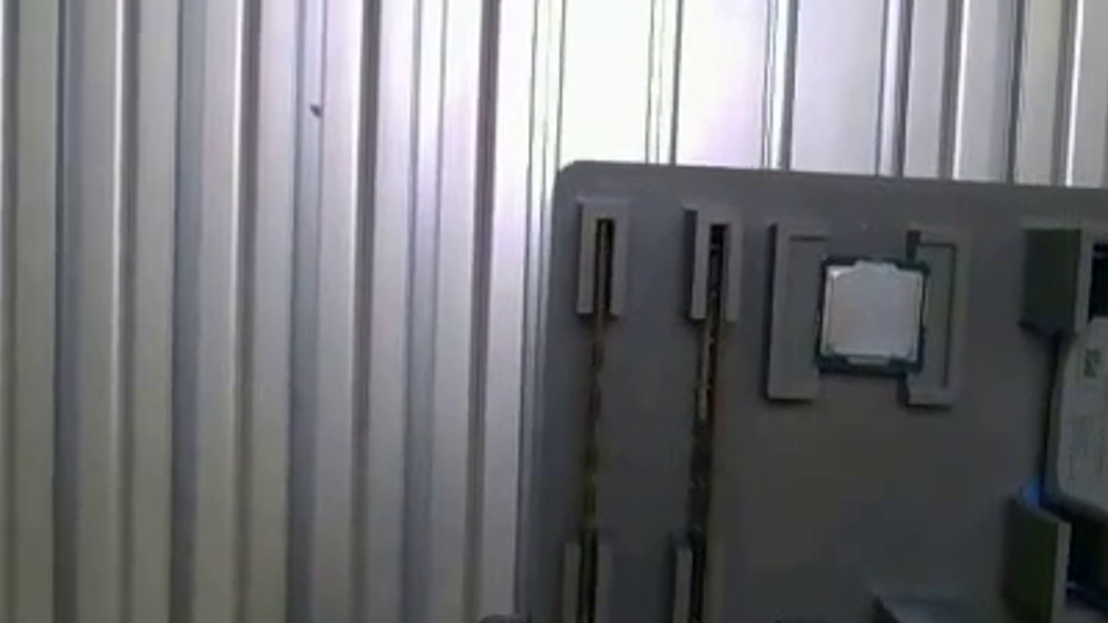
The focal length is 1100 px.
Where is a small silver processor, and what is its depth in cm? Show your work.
Position in the image: (873, 311)
Edge pixels: (867, 367), (876, 262)
Span in the image = sqrt((876 - 867)^2 + (367 - 262)^2) = 105 px
Actual span ≈ 3.4 cm
Depth = focal length * actual span / span in the image = 1100 * 3.4 / 105 = 35.6 cm
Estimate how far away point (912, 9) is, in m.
0.369
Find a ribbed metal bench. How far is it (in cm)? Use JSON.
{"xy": [186, 328], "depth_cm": 36.9}
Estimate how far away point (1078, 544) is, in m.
0.345
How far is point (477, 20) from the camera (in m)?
0.366
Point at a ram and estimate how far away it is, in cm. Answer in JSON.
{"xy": [704, 422], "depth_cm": 36.4}
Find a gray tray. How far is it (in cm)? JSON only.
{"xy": [879, 546], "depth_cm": 37.3}
